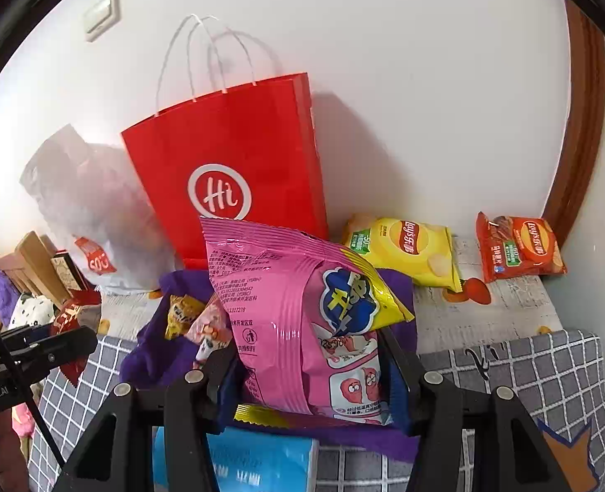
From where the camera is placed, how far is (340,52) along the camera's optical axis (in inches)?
10.17

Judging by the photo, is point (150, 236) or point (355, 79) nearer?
point (355, 79)

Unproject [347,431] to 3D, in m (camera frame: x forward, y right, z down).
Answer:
(0.179, 0.038, 0.162)

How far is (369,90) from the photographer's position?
0.950 ft

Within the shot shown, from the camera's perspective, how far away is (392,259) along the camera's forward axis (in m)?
0.33

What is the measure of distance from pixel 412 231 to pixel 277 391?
0.34 metres

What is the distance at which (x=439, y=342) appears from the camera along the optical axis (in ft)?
0.85

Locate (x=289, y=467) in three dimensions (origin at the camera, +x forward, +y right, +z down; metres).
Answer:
(0.144, -0.013, 0.171)

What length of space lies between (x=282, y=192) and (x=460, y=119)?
281 millimetres

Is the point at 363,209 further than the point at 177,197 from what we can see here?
Yes

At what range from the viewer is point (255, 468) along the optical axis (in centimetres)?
14.4

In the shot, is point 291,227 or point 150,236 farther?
point 150,236

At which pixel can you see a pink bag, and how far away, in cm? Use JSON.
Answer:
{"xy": [292, 312], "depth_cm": 8.4}

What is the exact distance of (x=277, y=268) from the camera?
0.10 m

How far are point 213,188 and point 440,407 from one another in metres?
0.29

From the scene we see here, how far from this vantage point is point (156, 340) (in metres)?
0.29

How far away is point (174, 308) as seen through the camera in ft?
0.97

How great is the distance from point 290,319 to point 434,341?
25.8cm
